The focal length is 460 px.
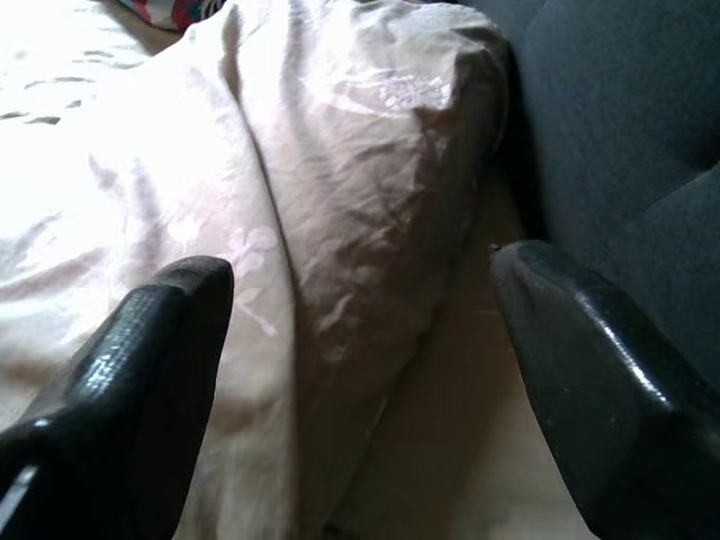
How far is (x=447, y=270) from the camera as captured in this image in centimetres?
35.9

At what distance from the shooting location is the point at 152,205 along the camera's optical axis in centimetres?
27.2

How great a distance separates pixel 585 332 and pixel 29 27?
0.858 m

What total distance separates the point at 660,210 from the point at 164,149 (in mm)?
310

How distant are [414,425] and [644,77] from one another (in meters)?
0.254

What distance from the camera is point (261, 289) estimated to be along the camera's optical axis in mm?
218

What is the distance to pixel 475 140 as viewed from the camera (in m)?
0.378

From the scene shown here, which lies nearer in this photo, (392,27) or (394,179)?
(394,179)

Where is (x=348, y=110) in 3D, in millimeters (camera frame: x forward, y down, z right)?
(337, -112, -11)

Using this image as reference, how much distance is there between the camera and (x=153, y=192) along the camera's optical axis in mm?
281

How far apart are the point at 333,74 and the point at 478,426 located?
0.961ft

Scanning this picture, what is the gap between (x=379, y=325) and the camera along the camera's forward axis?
0.261 meters

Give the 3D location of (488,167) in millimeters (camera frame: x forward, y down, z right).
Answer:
(455, -96, 126)

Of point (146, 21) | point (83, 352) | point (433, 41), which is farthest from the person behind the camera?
point (146, 21)

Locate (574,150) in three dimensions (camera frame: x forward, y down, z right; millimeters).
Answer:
(334, -83, 155)

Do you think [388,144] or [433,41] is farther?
[433,41]

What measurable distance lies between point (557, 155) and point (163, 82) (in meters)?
0.330

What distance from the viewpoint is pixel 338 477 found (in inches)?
9.84

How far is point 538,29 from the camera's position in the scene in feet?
1.307

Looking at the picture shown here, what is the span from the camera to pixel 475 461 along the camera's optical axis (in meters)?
0.297

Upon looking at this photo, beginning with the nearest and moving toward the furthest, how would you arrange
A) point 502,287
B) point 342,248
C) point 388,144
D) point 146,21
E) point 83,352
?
point 83,352 < point 502,287 < point 342,248 < point 388,144 < point 146,21

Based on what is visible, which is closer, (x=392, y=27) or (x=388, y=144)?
(x=388, y=144)

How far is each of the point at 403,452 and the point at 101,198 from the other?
250mm
